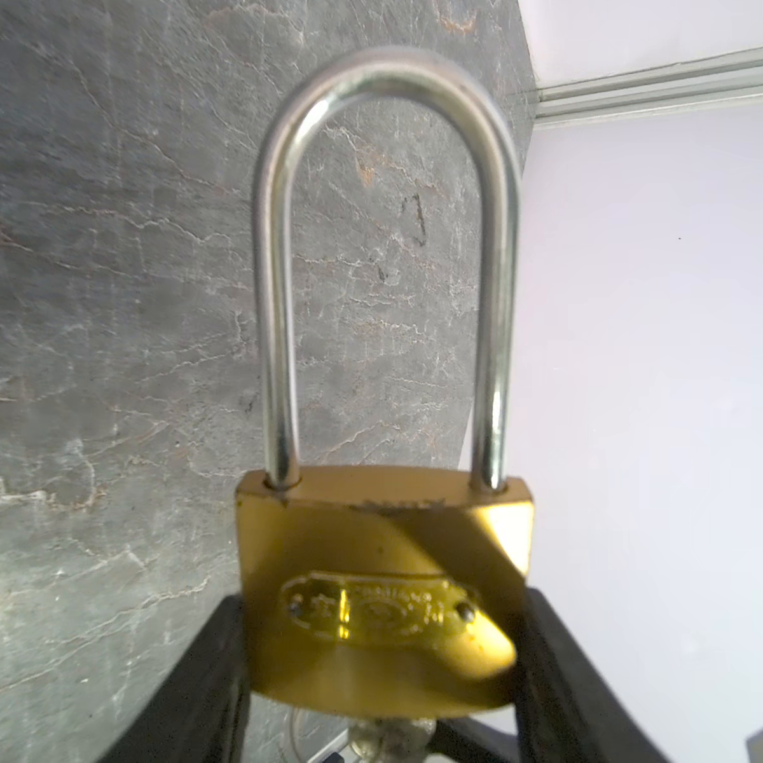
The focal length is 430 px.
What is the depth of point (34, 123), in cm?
13.9
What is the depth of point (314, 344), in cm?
26.9
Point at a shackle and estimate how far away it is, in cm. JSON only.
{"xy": [383, 72], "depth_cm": 6.6}
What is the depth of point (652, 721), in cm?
45.1
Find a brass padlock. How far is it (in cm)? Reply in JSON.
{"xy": [383, 554], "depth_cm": 8.0}
